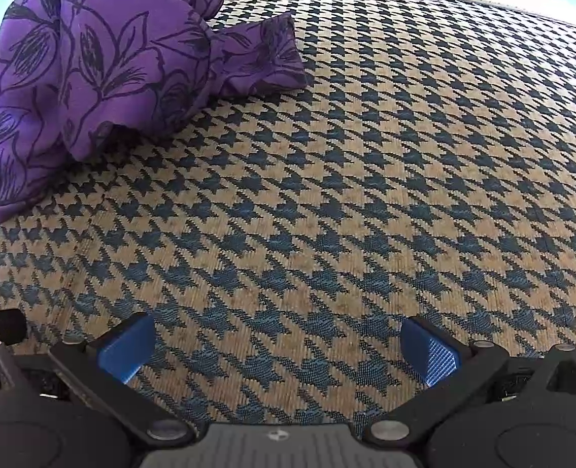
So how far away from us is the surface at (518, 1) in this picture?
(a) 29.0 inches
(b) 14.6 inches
b
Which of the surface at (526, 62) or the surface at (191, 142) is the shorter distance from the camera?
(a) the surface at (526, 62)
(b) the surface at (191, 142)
b
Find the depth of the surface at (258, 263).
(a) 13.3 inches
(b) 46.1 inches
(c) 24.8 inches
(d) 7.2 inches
d
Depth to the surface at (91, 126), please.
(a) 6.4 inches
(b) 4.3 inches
a
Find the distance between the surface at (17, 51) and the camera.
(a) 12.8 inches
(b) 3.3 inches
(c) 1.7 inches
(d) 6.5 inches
d
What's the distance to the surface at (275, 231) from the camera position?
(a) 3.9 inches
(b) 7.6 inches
b
